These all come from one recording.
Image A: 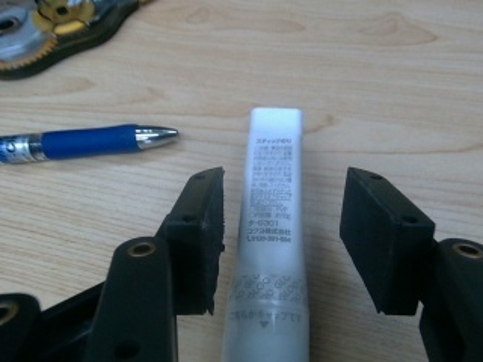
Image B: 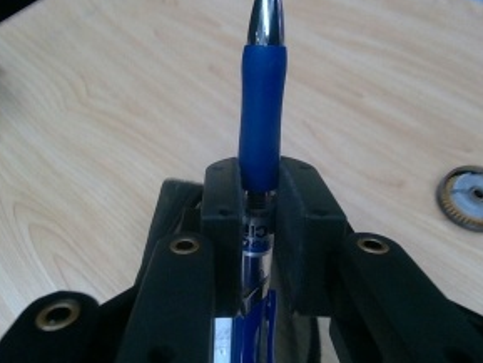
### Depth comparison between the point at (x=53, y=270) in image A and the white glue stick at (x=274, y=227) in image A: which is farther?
the point at (x=53, y=270) in image A

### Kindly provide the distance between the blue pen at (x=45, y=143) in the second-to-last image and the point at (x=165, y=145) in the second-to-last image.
47mm

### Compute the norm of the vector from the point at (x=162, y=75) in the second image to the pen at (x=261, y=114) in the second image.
300mm

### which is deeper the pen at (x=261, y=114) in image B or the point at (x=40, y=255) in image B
the point at (x=40, y=255) in image B

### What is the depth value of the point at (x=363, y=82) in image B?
348mm

